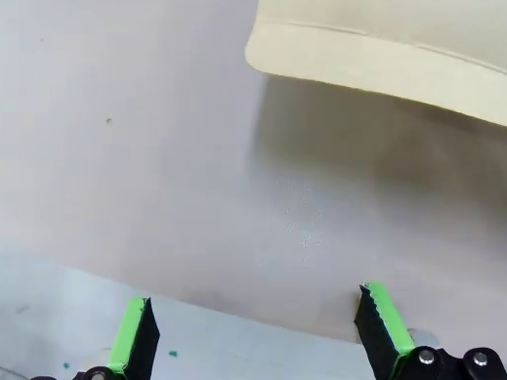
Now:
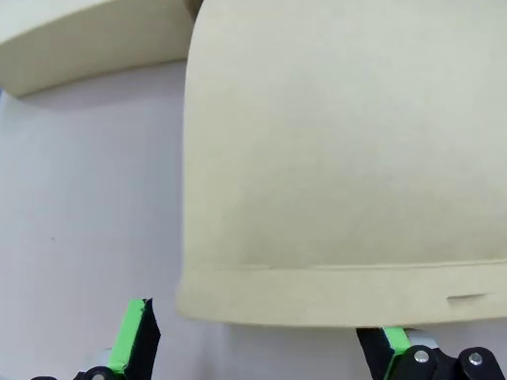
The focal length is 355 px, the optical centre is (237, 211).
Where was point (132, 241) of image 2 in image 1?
[143, 41]
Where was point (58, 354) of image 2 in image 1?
[5, 180]
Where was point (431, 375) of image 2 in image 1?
on the gripper
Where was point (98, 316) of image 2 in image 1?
[71, 128]
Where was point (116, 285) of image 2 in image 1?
[107, 90]
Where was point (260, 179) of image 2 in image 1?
out of view
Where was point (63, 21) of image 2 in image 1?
out of view
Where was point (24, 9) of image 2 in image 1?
out of view
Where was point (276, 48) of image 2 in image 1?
out of view
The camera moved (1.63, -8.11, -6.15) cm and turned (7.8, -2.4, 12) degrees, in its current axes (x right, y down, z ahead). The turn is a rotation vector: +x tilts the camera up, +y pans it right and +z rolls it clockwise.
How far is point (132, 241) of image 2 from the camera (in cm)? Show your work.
Match in image 1: (143, 41)
Lens distortion: too large to triangulate
Depth by eye ≈ 25.5 cm
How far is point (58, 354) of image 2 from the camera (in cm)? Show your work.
Match in image 1: (5, 180)
Lens distortion: too large to triangulate
Depth by eye ≈ 24.5 cm
